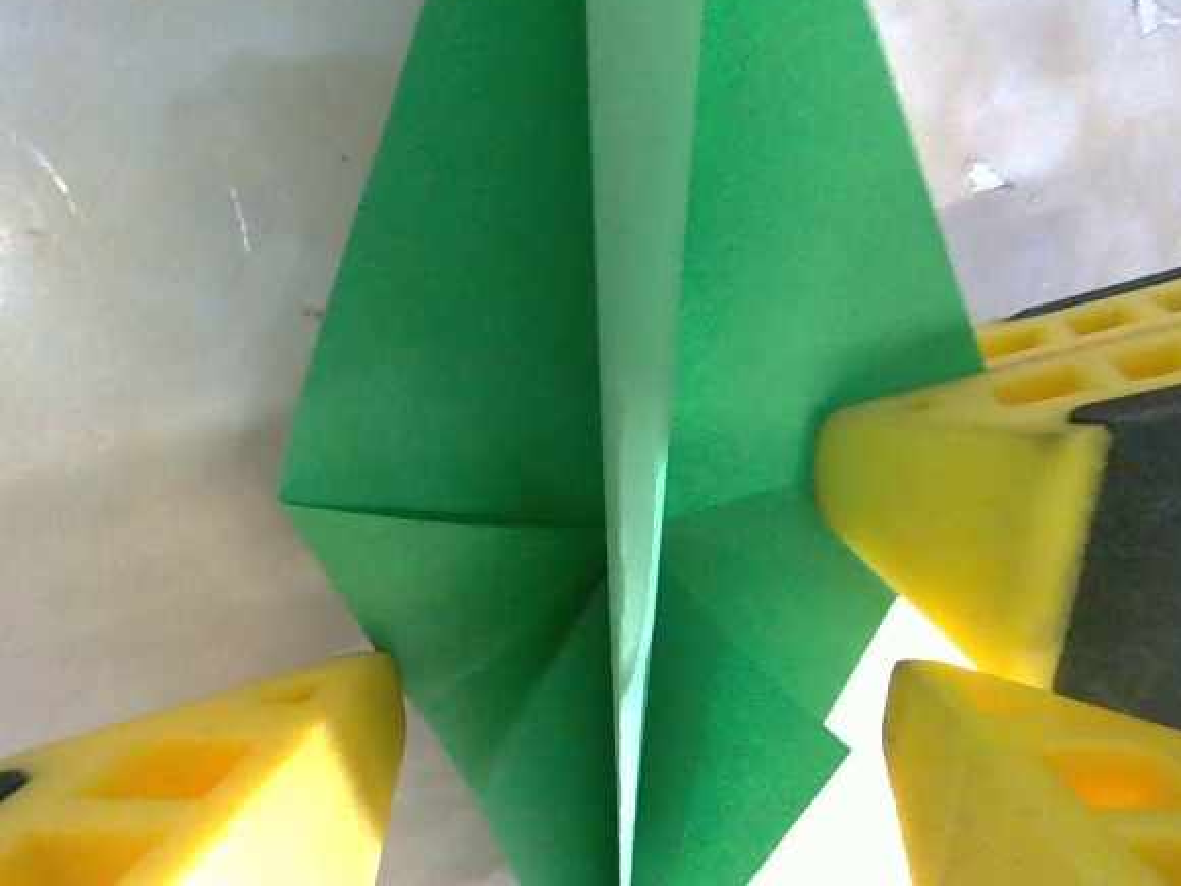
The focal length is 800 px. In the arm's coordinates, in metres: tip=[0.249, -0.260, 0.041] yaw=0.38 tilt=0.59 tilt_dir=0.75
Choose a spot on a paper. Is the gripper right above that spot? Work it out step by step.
Paper: at (644, 245)
Going straight down, the gripper lands at: (627, 679)
Offset right in the picture ≈ -0.003 m
Offset up in the picture ≈ 0.053 m
Picture right, in the arm's axes = (cos(yaw), sin(yaw)) = (cos(0.38), sin(0.38)) = (0.929, 0.371)
Picture up, in the arm's axes = (-sin(yaw), cos(yaw)) = (-0.371, 0.929)
Move = offset right × picture right + offset up × picture up = -0.003 × (0.929, 0.371) + 0.053 × (-0.371, 0.929) = (-0.022, 0.048) m
Target = tip + move = (0.249, -0.260) + (-0.022, 0.048) = (0.227, -0.212) m
Distance to move = √((-0.022)² + 0.048²) = 0.053 m
Lined up (within 0.02 m)? 0.053 ≥ 0.02, so no
